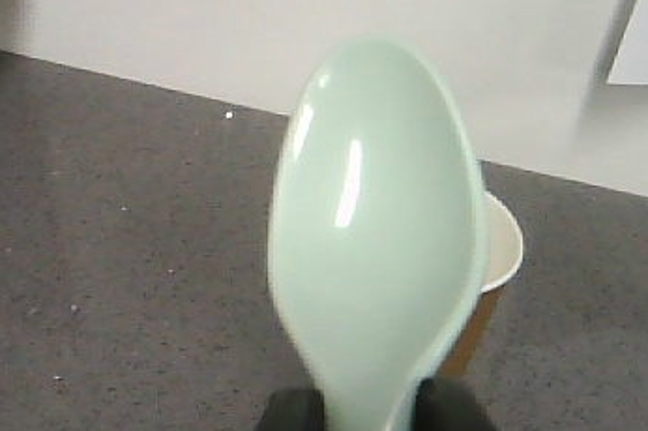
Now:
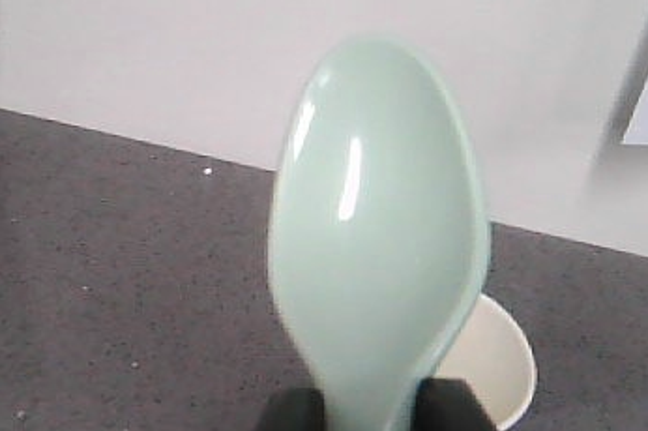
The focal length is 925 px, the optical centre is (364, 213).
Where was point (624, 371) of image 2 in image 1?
[606, 285]
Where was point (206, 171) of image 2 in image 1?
[228, 115]
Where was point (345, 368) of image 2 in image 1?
moved
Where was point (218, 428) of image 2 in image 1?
[245, 323]
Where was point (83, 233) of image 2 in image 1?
[118, 165]
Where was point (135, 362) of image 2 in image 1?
[170, 270]
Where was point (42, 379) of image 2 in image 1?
[88, 282]
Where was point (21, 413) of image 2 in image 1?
[72, 308]
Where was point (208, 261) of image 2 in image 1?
[232, 190]
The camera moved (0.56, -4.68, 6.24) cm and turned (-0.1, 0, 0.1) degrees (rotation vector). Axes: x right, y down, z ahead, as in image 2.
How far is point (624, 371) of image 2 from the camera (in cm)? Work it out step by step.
In image 1: (606, 285)
Lens distortion: small
With the camera's turn undone = (606, 285) rotated by (0.1, 0, -0.1) degrees = (606, 283)
Parallax in y = 283 - 371 = -88 px
Pixels from centre = 283 - 213 = 70 px
Depth = (focal length · move down - pixels from centre · move ahead) / parallax = (925 · (-4.68) - 70 · 6.24) / (-88) = (-4329 - 436.8) / (-88) = -4765.8 / (-88) = 54.2 cm
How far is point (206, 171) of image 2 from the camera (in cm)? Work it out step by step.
In image 1: (228, 115)
Lens distortion: small
With the camera's turn undone = (228, 115) rotated by (0.1, 0, -0.1) degrees = (228, 114)
Parallax in y = 114 - 171 = -57 px
Pixels from centre = 114 - 213 = -99 px
Depth = (focal length · move down - pixels from centre · move ahead) / parallax = (925 · (-4.68) - (-99) · 6.24) / (-57) = (-4329 - (-617.76)) / (-57) = -3711.24 / (-57) = 65.1 cm
